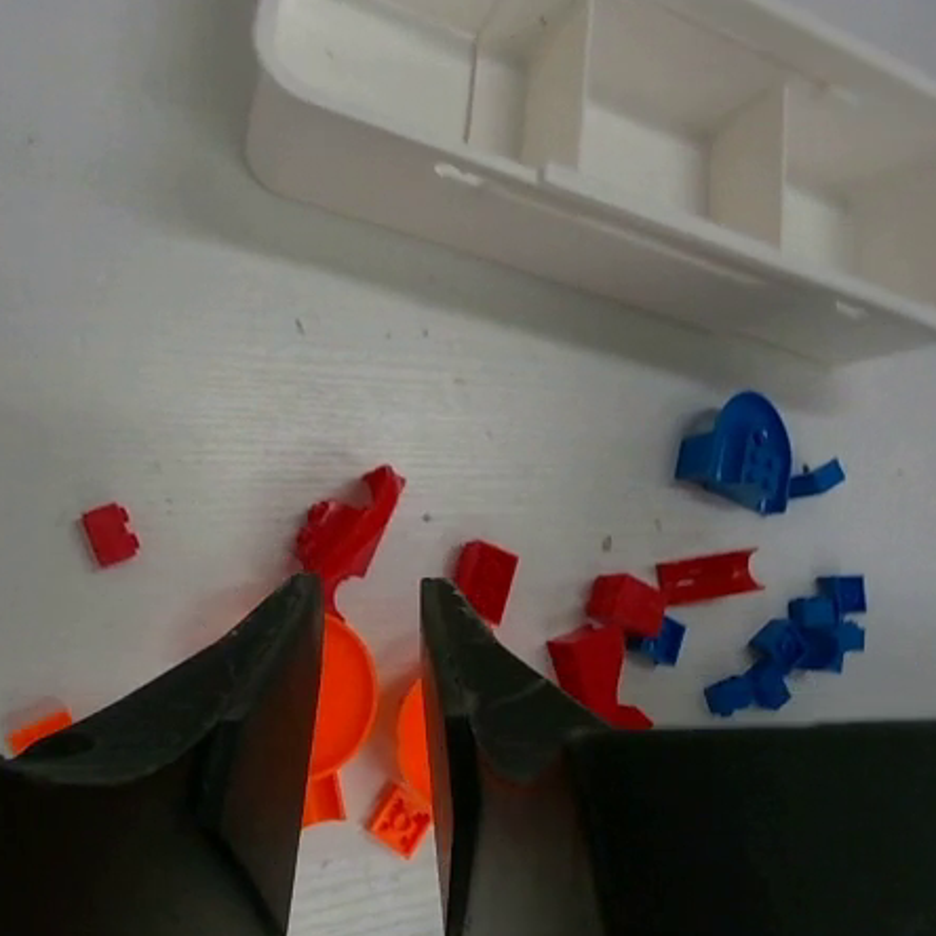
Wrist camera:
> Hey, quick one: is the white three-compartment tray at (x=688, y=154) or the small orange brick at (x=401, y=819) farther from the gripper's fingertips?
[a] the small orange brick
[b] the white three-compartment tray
[b]
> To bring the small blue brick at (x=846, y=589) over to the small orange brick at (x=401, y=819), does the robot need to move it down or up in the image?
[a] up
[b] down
[b]
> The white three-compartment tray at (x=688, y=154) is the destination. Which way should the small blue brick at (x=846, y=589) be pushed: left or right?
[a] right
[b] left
[b]
